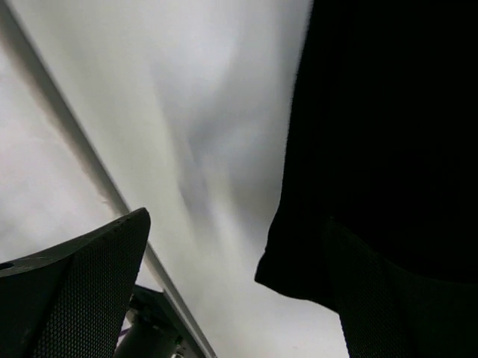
For which would a laser rangefinder at the camera measure a longer light flight time: the clothing located at <388, 134> or the thin diagonal rail located at <75, 142>?
Answer: the thin diagonal rail
If objects are stored in an array ordered by image column, with index 0 at the left, which gets the last index: the clothing located at <388, 134> or the thin diagonal rail located at <75, 142>?
Answer: the clothing
If the aim is to nudge the clothing located at <388, 134> so it ends up nearer the thin diagonal rail located at <75, 142>, should the gripper contact the clothing located at <388, 134> on its left or right side from the camera's perspective?
Answer: right
If the clothing located at <388, 134> and the thin diagonal rail located at <75, 142> were slid sideways until both sat on one line of sight from the camera, which would block the view of the other, the thin diagonal rail located at <75, 142> or the clothing located at <388, 134>?
Answer: the clothing
